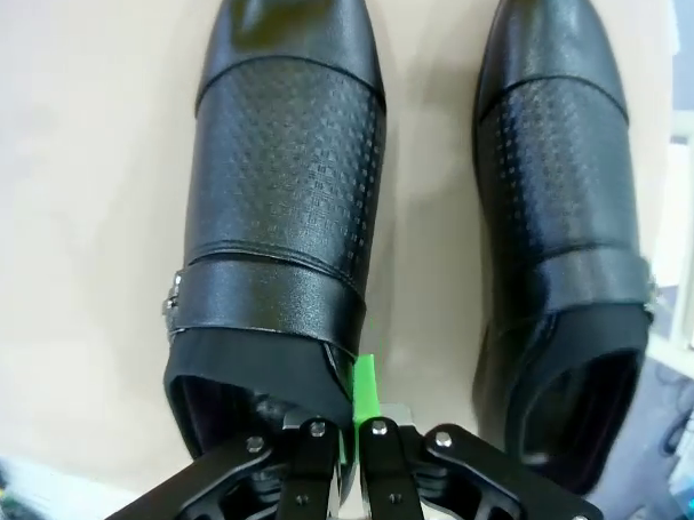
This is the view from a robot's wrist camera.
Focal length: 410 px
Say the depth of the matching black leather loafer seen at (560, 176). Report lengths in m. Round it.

I'd say 0.15 m.

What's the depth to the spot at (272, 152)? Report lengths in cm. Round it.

Around 12 cm.

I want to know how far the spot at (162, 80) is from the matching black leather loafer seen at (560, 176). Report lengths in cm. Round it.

I'd say 20 cm.

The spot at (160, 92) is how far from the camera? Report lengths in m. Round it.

0.19 m from the camera.

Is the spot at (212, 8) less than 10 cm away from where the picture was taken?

no

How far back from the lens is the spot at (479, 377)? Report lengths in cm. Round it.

Roughly 24 cm.

